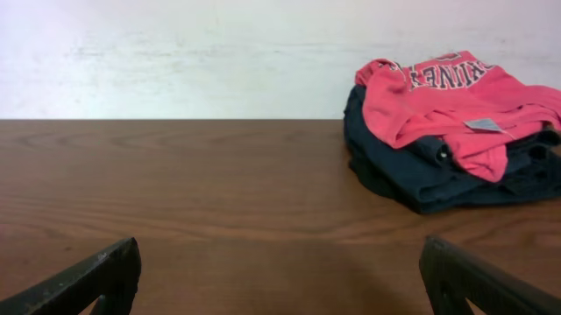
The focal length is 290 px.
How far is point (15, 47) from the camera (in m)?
0.57
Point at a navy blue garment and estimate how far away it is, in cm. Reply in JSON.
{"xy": [412, 174], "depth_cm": 33.5}
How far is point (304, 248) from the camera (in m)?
0.31
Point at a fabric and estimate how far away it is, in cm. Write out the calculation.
Pixel: (441, 93)
Edge pixels: (357, 74), (530, 134)
Size in pixels = sqrt((530 - 357)^2 + (134 - 74)^2) = 183 px
Physical size ≈ 23.8 cm
Depth = focal length * physical size / size in pixels = 290 * 23.8 / 183 = 37.7 cm
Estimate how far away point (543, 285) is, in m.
0.27
